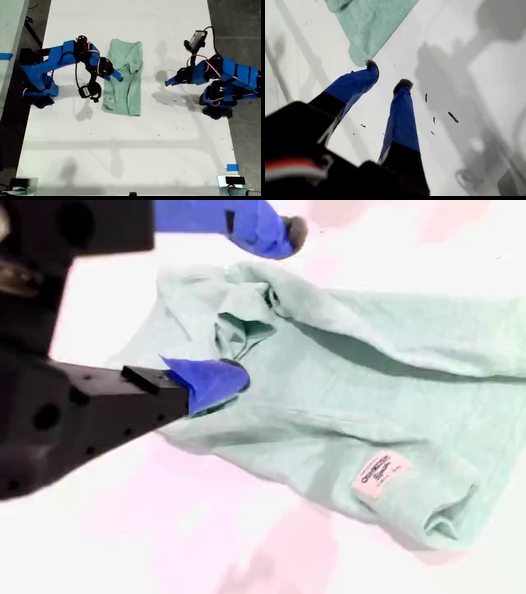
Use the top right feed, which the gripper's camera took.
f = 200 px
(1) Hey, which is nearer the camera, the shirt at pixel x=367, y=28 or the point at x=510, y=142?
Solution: The point at x=510, y=142
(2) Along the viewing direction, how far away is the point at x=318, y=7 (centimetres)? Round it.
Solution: 36 cm
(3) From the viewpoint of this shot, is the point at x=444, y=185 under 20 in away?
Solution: Yes
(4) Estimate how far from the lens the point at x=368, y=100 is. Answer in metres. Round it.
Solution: 0.32 m
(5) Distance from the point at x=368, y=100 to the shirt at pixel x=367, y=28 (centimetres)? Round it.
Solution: 11 cm
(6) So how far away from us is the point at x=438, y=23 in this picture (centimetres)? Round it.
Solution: 23 cm
